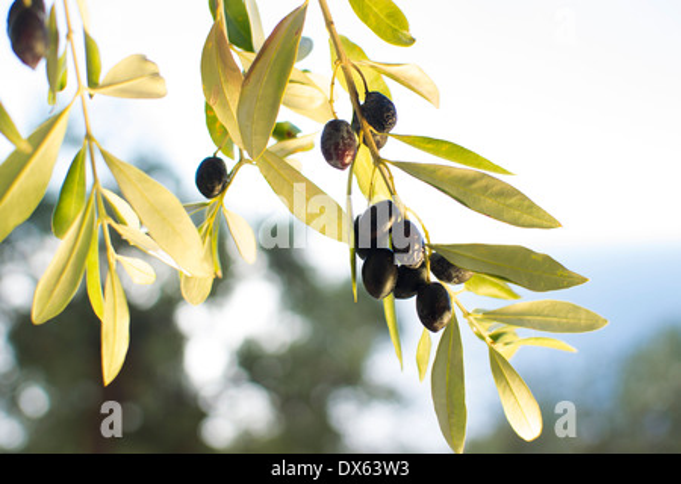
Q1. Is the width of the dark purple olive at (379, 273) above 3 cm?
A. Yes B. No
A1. B.

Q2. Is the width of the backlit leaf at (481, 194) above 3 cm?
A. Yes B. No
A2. B.

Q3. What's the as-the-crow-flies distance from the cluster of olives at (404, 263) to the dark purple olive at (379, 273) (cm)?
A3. 1.5 cm

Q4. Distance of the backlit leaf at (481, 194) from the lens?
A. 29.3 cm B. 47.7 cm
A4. A.

